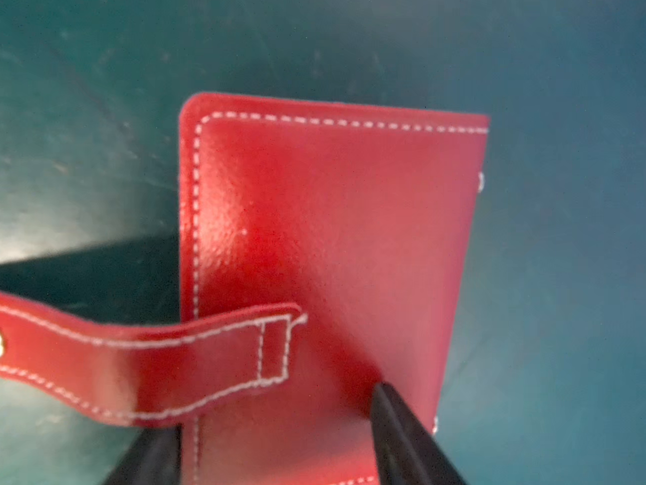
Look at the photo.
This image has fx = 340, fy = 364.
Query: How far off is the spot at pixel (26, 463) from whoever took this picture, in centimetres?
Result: The spot at pixel (26, 463) sits about 8.1 cm away.
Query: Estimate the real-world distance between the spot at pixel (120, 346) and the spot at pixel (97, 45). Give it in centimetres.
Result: 6.2 cm or so.
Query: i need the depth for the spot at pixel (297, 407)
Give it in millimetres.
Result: Roughly 92 mm.
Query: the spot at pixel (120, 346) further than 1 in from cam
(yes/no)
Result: Yes.
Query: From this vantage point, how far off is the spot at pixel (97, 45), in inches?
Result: The spot at pixel (97, 45) sits about 2.6 in away.
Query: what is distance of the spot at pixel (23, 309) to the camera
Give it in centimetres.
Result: Around 6.0 cm.
